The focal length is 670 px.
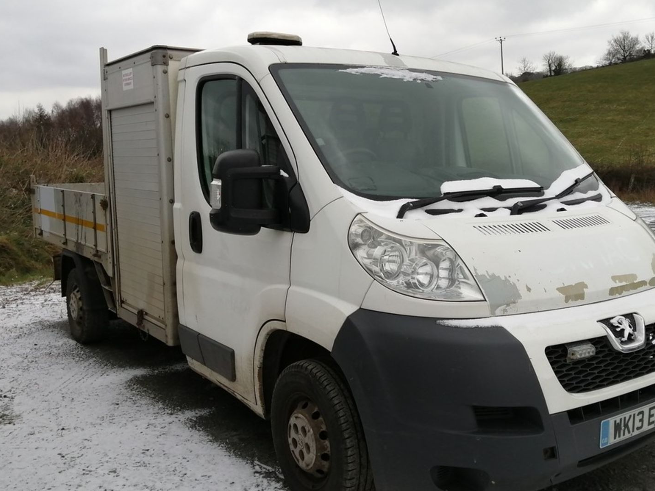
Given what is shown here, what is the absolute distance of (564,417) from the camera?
8.43ft

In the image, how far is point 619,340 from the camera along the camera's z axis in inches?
107

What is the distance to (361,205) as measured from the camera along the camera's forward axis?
2.93 m

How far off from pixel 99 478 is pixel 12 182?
461 inches

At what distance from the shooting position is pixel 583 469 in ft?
8.82

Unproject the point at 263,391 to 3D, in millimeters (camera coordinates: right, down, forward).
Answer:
(-336, 768, 3549)

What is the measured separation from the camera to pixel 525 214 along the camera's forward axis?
10.00 ft

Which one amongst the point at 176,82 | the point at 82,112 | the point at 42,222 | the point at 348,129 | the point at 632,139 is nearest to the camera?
the point at 348,129

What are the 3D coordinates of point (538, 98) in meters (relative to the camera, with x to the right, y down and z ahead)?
(16.70, -11.68, 52.61)

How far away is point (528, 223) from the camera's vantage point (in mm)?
2956

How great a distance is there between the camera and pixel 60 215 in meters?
6.67

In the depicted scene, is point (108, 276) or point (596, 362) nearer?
point (596, 362)

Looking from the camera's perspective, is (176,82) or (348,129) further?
(176,82)

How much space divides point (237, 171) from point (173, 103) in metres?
1.57

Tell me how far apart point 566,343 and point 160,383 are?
358 centimetres

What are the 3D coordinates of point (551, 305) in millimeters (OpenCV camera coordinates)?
(917, 246, 2703)

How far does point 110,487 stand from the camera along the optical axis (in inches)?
141

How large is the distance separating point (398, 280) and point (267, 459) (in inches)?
65.2

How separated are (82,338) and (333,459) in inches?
166

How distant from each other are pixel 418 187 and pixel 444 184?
13 centimetres

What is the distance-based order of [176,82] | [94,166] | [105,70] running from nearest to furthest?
1. [176,82]
2. [105,70]
3. [94,166]

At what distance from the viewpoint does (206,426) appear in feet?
14.3

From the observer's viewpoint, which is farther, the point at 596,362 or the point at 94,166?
the point at 94,166
